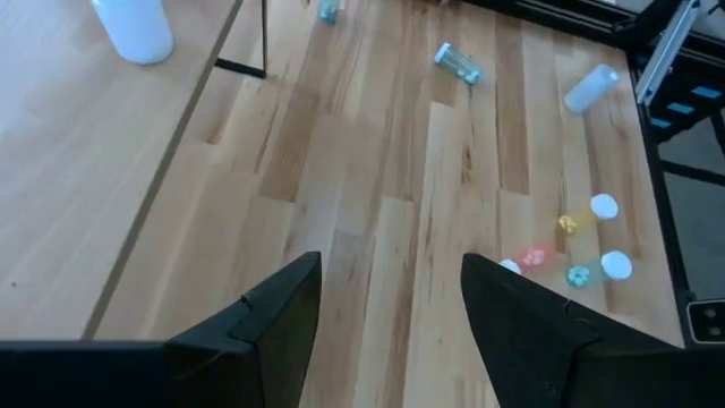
Query: What is the current distance between the fingertips and the white cap located at <615, 260>, in centimeters?
Result: 33.7 cm
Query: For the white bottle located at <134, 20>, what's the left/right correction for the gripper, in centimeters?
Result: 14.1 cm left
Query: wrist camera vertical offset from the gripper's centerline to the white bottle located at <134, 20>
I need it in centimeters.
Result: 8.4 cm up
